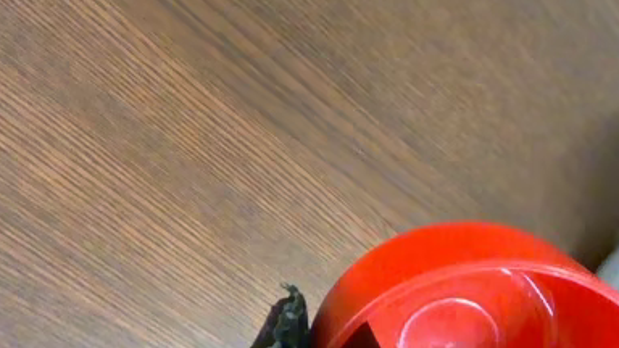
The camera is separated from the spot at 611,323 by 94 millimeters.
The spot at 610,329 has a depth from the camera of 95 millimeters.
Taking depth into account, the spot at 611,323 and the spot at 473,39 are 191 millimeters apart.
The distance from the camera to the spot at 473,39 is 257 millimeters.
The photo places the spot at 348,158 at a depth of 241 millimeters.
